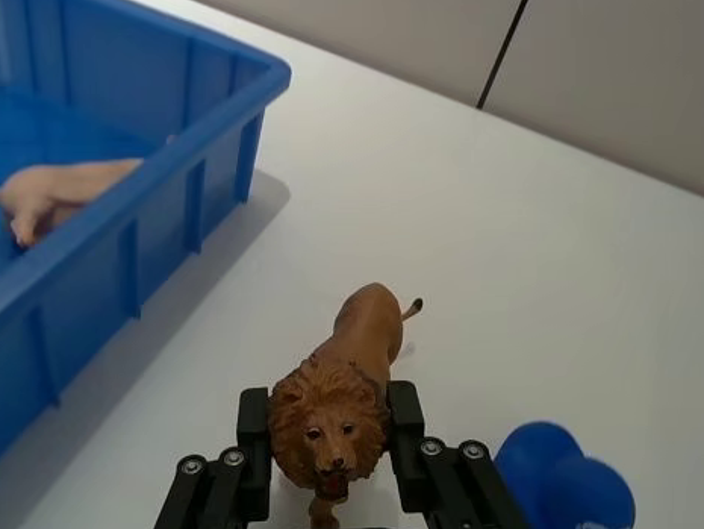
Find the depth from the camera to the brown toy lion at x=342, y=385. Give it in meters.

approximately 0.160 m

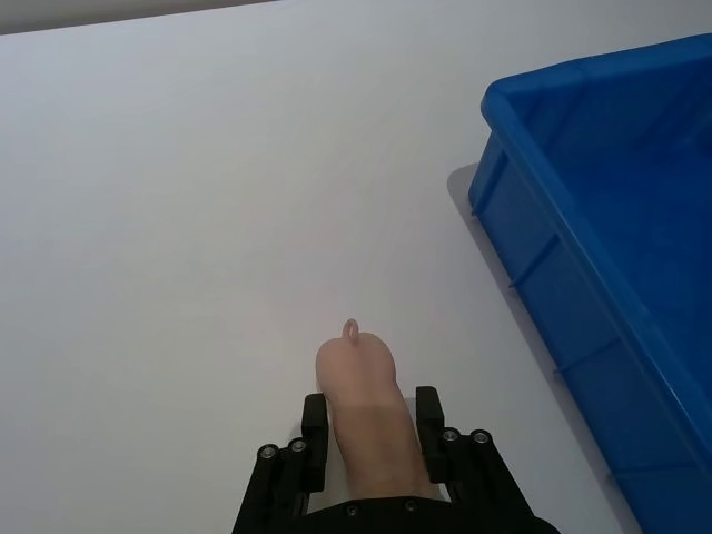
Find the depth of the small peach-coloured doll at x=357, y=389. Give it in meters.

approximately 0.161 m

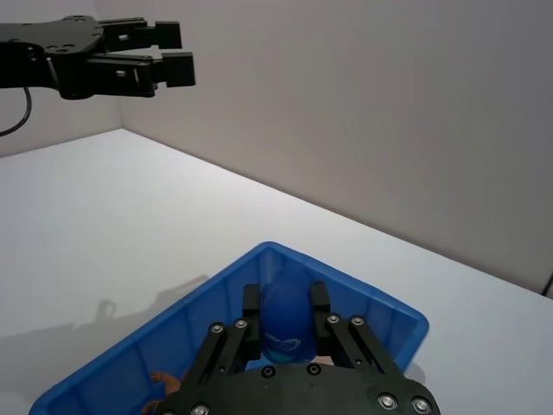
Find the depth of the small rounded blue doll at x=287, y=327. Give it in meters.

approximately 0.153 m

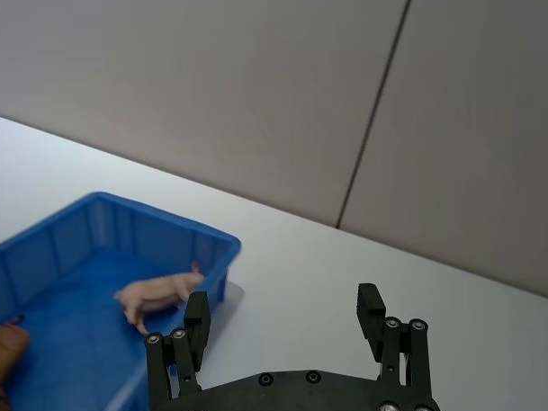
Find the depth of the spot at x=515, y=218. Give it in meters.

approximately 0.456 m

